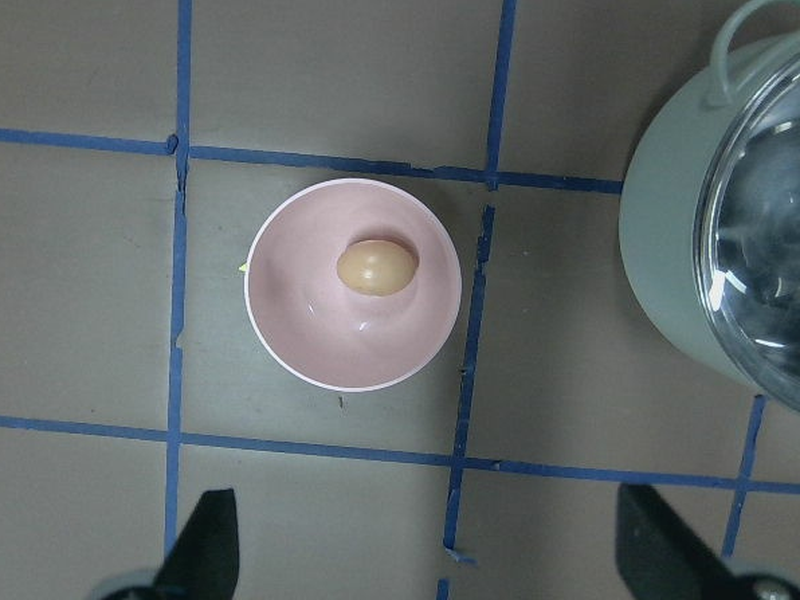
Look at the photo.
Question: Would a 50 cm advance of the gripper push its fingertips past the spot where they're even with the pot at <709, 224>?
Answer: yep

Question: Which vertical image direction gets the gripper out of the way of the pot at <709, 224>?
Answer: down

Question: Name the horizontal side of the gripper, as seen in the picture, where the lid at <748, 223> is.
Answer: right

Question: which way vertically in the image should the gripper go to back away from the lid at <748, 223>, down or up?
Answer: down

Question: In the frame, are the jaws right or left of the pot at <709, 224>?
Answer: left

